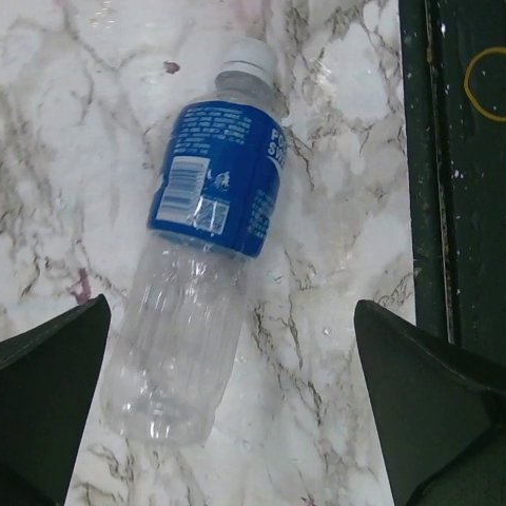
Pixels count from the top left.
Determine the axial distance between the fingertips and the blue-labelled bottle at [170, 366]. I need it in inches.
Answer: Estimated 1.4 inches.
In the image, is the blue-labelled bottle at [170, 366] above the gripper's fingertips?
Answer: No.
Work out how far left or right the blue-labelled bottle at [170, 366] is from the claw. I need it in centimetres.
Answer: Looks like 4.4 centimetres to the left.
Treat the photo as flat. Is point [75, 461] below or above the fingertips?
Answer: In the photo, point [75, 461] is below the fingertips.
